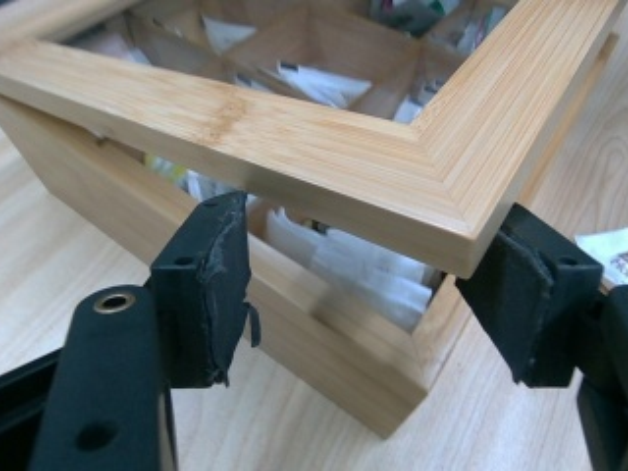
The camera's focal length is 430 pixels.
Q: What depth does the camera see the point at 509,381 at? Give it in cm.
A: The estimated depth of the point at 509,381 from the camera is 19.1 cm.
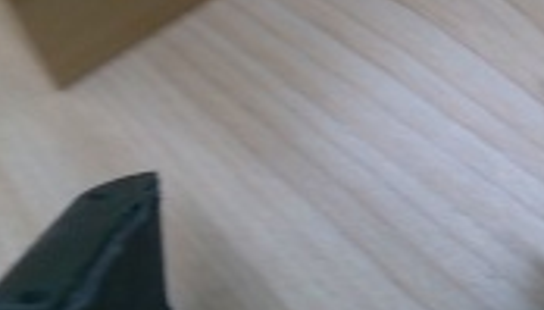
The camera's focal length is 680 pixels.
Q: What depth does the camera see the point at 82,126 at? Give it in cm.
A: The estimated depth of the point at 82,126 from the camera is 12.6 cm.
